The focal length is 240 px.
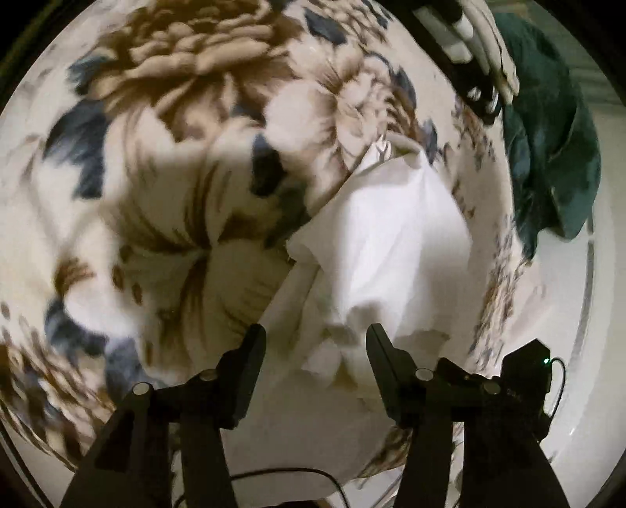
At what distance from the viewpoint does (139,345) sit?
0.324ft

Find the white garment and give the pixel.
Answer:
[395,250]

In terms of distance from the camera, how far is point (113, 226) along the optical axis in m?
0.085

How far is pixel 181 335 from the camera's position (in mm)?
111

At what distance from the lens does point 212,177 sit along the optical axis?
0.108 m

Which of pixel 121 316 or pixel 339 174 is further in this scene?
pixel 339 174

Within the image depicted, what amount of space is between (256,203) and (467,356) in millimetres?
402

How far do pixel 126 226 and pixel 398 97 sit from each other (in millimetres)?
222

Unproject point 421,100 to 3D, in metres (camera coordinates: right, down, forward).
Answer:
(0.109, -0.166, 0.180)

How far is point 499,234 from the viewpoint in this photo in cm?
33.0

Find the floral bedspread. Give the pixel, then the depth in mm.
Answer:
(164, 167), 94 mm

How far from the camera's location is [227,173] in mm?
111

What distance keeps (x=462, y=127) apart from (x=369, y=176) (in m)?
0.216

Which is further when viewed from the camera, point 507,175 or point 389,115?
point 507,175

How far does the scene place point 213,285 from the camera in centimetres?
11.8

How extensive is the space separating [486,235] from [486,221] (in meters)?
0.022

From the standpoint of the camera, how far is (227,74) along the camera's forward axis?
0.319ft

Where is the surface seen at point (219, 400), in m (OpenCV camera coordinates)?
(-0.029, 0.042, 0.063)

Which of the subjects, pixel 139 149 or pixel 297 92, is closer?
pixel 139 149

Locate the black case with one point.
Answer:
[475, 84]
